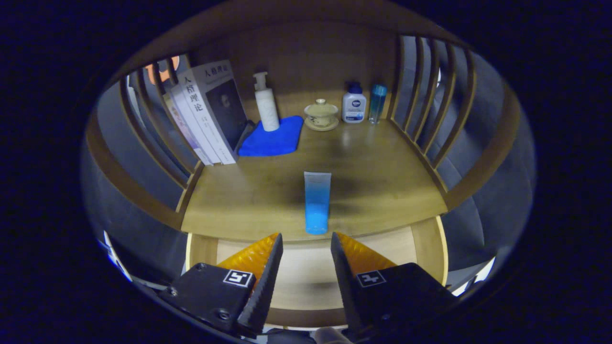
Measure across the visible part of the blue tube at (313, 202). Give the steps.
True size: about 3.4 cm
Endpoints: (304, 202), (329, 204)
Size in pixels = sqrt((329 - 304)^2 + (204 - 202)^2) = 25 px
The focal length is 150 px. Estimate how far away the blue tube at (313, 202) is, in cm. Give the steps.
Depth = focal length * true size / size in pixels = 150 * 3.4 / 25 = 20.4 cm
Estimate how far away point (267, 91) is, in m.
0.300
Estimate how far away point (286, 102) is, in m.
0.354
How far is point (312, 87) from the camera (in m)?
0.322
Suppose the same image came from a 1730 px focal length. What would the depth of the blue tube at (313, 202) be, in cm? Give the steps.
Depth = focal length * true size / size in pixels = 1730 * 3.4 / 25 = 235.3 cm
